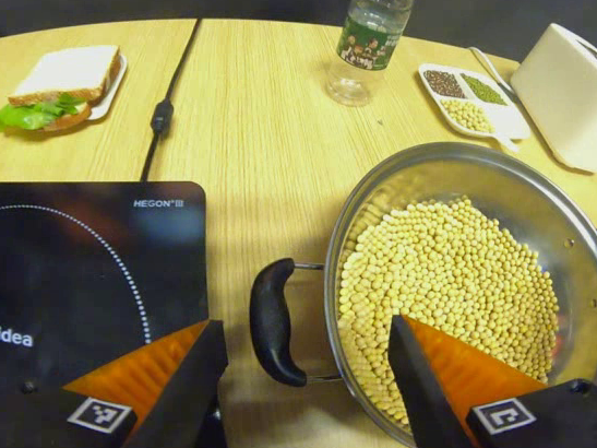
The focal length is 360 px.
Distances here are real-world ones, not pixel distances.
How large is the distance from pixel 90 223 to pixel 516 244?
1.096 feet

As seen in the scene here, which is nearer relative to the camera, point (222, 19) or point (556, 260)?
point (556, 260)

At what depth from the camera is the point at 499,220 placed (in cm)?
27.3

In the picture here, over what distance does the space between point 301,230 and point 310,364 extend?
114 mm

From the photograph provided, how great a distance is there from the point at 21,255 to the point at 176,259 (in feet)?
0.350

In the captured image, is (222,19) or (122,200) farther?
(222,19)

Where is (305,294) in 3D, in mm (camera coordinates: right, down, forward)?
(4, 57, 239)

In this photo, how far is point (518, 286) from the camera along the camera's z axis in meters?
0.247

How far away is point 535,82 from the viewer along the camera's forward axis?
39.0 centimetres

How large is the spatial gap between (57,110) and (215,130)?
15.4 centimetres

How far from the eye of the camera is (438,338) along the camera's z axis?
4.86 inches

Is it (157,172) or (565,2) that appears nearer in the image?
(157,172)

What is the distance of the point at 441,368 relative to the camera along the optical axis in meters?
0.103

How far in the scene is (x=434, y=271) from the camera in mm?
249

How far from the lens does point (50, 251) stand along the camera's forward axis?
0.173 metres

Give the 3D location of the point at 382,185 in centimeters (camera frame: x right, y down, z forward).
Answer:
(5.5, -2.8, 22.1)

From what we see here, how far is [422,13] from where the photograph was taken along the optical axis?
44.5cm
